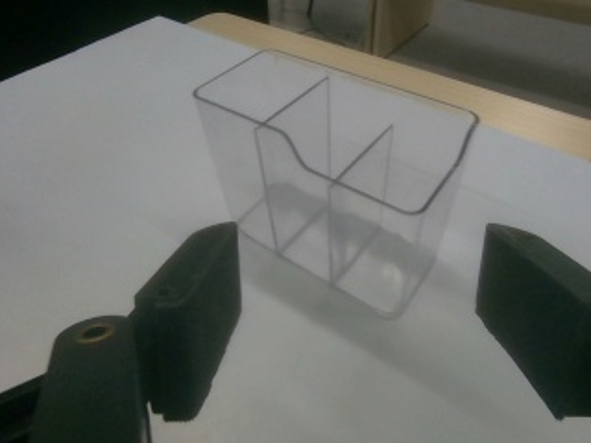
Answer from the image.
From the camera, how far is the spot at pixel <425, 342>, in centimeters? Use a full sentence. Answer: The photo places the spot at pixel <425, 342> at a depth of 21 cm.
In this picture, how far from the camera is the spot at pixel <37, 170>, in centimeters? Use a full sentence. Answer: Along the camera's viewing axis, the spot at pixel <37, 170> is 33 cm out.
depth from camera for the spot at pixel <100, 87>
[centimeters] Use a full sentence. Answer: The camera sees the spot at pixel <100, 87> at a depth of 42 cm.
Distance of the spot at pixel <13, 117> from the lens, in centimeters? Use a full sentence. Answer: Seen from the camera, the spot at pixel <13, 117> lies at a depth of 39 cm.
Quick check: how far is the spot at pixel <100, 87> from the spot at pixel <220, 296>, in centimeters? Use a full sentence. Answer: The direct distance between the spot at pixel <100, 87> and the spot at pixel <220, 296> works out to 41 cm.
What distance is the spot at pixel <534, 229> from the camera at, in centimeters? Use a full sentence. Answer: The camera sees the spot at pixel <534, 229> at a depth of 26 cm.
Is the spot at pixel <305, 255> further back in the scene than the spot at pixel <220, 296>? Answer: Yes
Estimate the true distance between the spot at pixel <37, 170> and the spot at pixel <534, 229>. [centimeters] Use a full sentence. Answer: In the real scene, the spot at pixel <37, 170> and the spot at pixel <534, 229> are separated by 38 cm, point to point.
